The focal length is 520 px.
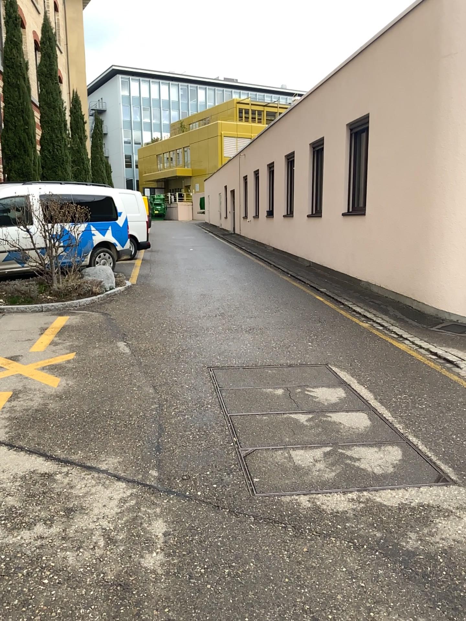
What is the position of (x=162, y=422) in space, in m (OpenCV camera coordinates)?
(-0.50, 0.85, 3.72)

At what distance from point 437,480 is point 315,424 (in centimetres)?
96

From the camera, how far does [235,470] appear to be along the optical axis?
3070 millimetres

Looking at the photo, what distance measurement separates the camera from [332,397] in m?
4.25

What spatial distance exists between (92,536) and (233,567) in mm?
682

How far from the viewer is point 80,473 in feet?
9.75

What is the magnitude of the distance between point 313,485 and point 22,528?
1.53m

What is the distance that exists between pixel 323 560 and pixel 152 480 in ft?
3.49

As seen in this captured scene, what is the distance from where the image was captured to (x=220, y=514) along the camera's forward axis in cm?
262

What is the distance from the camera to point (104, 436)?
3.45m

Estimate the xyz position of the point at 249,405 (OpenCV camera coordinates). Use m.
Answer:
(0.14, 0.80, 4.09)

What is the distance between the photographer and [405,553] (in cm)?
236

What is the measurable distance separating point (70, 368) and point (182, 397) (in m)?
1.24

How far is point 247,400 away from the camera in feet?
13.8

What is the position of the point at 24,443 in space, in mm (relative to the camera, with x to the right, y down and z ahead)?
(-1330, 899, 3312)

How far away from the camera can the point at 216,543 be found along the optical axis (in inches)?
93.9

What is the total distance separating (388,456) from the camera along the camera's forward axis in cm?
329
